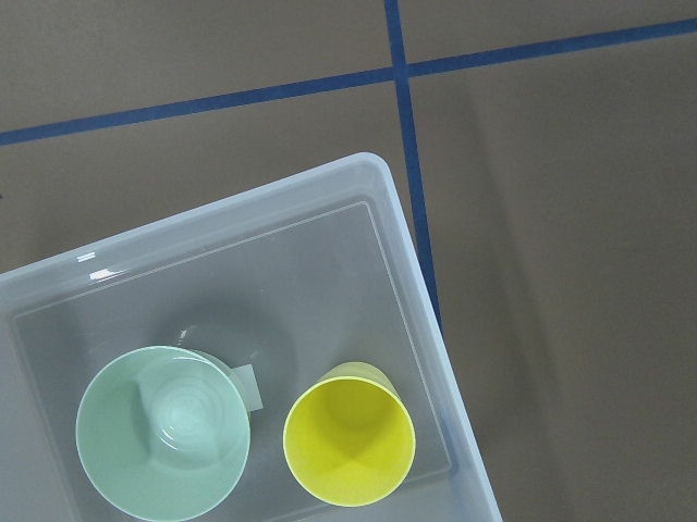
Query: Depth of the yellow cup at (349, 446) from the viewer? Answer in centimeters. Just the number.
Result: 34.7
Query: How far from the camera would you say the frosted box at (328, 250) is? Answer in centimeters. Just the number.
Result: 37.3
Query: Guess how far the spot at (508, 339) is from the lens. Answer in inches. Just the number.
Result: 14.5
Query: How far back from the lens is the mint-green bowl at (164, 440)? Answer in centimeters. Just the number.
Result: 37.8
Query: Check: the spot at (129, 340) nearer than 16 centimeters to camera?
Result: No
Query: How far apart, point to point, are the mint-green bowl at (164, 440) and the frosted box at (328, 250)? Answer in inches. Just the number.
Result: 7.4
